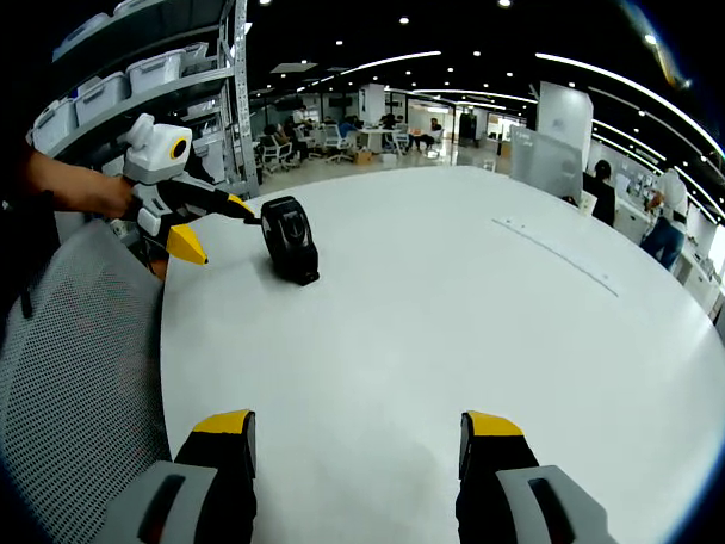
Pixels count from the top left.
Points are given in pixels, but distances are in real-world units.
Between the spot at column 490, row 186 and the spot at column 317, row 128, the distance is 5205 mm.
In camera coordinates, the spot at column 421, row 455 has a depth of 130 mm.
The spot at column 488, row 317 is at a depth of 229 mm.
